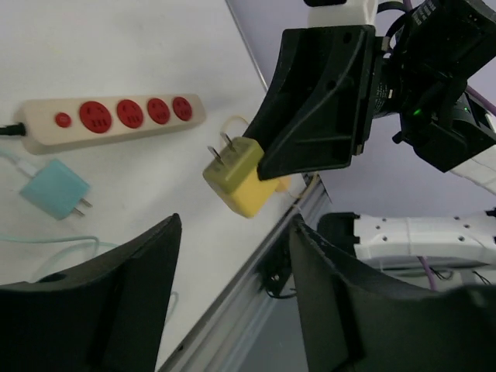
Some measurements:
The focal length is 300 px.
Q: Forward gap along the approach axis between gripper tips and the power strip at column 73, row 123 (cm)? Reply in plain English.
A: The remaining forward travel before the fingers are even with the power strip at column 73, row 123 is 16.1 cm.
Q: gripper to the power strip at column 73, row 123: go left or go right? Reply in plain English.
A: Horizontally, the power strip at column 73, row 123 is offset from the gripper to the left.
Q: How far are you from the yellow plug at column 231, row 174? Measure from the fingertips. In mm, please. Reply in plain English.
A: The gap between the jaw tips and the yellow plug at column 231, row 174 is about 53 mm.
